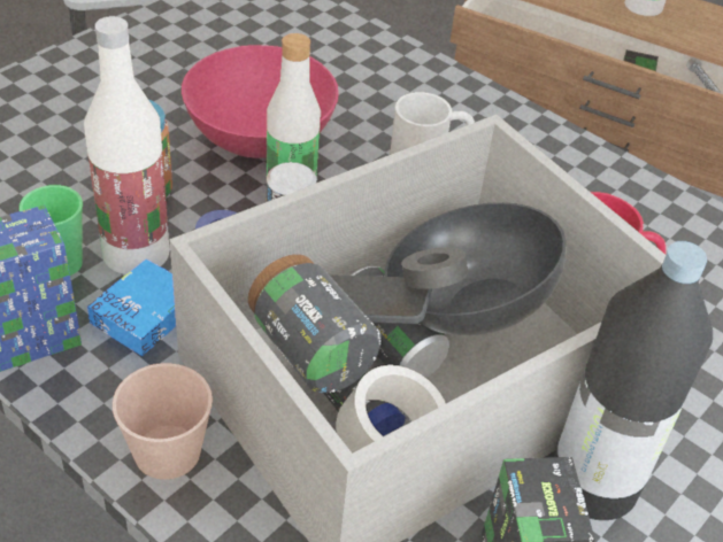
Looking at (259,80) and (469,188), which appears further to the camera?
(259,80)

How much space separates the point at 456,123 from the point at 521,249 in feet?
1.174

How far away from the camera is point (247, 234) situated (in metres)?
1.016

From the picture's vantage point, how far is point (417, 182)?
44.26 inches

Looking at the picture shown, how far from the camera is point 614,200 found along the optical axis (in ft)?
3.832

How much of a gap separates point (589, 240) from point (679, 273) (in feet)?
0.926

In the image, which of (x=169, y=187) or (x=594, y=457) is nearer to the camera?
(x=594, y=457)

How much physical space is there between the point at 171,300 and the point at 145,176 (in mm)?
135

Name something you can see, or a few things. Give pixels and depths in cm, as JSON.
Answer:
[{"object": "bowl", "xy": [494, 262], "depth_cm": 112.1}, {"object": "box", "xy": [20, 286], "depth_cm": 99.8}, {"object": "cup", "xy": [163, 415], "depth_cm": 101.8}]

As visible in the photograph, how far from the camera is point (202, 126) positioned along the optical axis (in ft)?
4.164

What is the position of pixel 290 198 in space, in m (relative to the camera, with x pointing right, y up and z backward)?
(-0.070, 0.072, -1.027)

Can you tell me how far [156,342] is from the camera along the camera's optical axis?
1.103m

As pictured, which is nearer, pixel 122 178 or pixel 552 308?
pixel 122 178

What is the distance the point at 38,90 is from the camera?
4.592 ft

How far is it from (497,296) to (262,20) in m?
0.690

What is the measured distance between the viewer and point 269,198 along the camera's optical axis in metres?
1.109

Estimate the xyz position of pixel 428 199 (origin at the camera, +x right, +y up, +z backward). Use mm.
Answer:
(74, 80, -1156)

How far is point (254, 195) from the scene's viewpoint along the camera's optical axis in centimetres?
128.1
